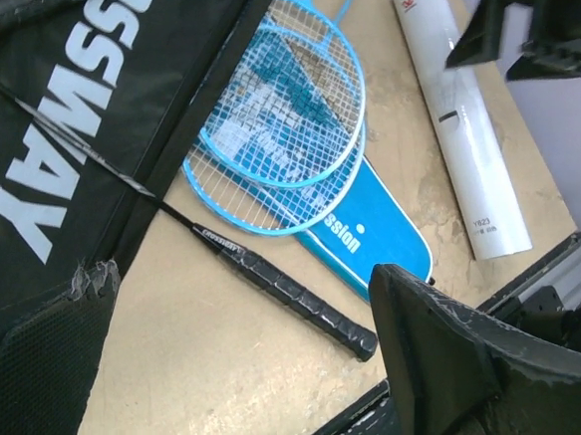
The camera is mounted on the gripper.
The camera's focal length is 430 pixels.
> To grab the white tube, should the operator jog the gripper to the left or right, as seen in the camera image?
a. right
b. left
a.
> Which way should the white tube slide to get farther from the centre of the photo, right or left?
a. right
b. left
a.
